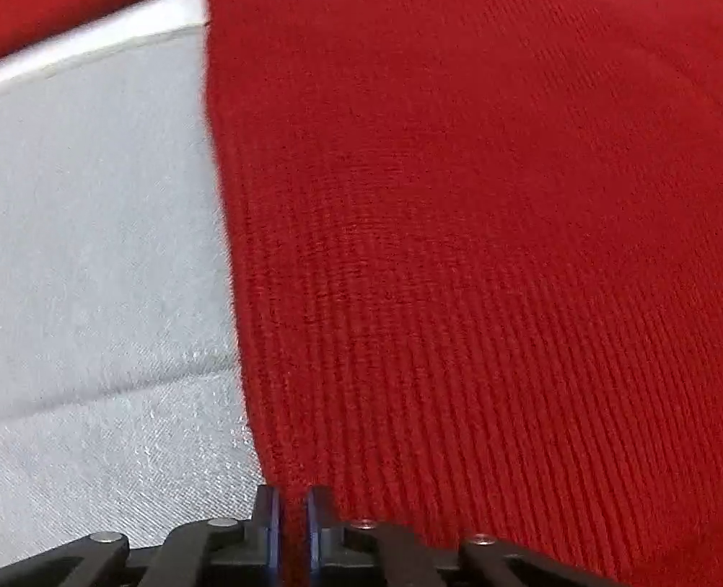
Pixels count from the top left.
Which one is more in the foreground, the spot at [623, 537] or the spot at [30, 277]?
Answer: spot at [623, 537]
Which one is farther, camera-wise: the spot at [708, 157] or the spot at [111, 259]?
Answer: spot at [708, 157]
Give the depth of the spot at [288, 66] relative to the camera. Use millimeters.
Answer: 238
If I'm looking through this camera, how far away is the spot at [102, 334]? Use millimeters.
Answer: 184
Give me the depth of the spot at [613, 205]. Use millimeters.
Answer: 211
